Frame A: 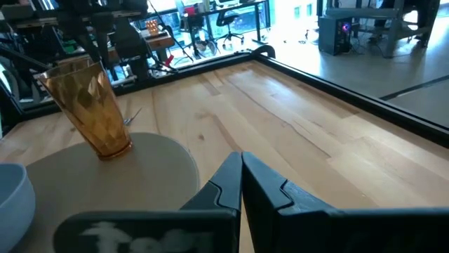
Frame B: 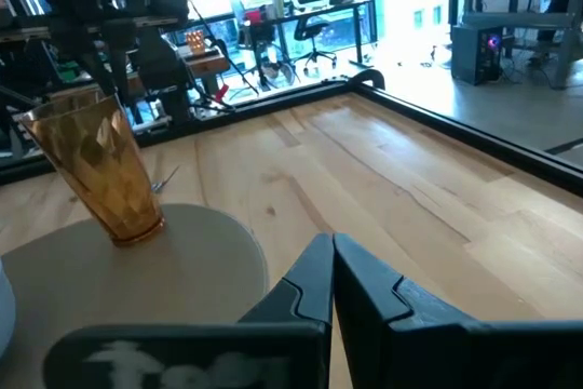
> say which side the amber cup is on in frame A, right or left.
left
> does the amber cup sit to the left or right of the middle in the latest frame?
left
